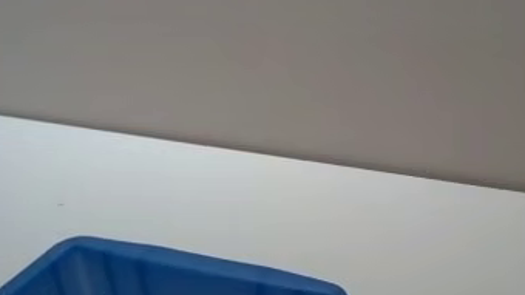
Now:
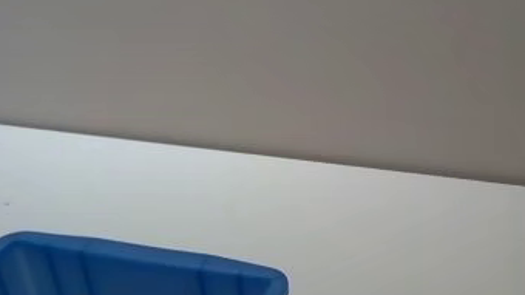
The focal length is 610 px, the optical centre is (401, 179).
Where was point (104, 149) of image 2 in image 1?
[154, 151]
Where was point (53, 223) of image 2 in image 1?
[105, 225]
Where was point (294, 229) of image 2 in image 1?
[345, 239]
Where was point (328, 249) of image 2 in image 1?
[380, 261]
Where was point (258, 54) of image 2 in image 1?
[311, 60]
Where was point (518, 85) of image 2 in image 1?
out of view
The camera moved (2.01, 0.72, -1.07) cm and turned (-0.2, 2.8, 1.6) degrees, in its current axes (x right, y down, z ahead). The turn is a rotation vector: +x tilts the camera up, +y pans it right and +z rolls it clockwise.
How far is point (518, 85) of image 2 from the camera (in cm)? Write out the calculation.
In image 1: out of view, so can't triangulate
Estimated depth ≈ 53.9 cm
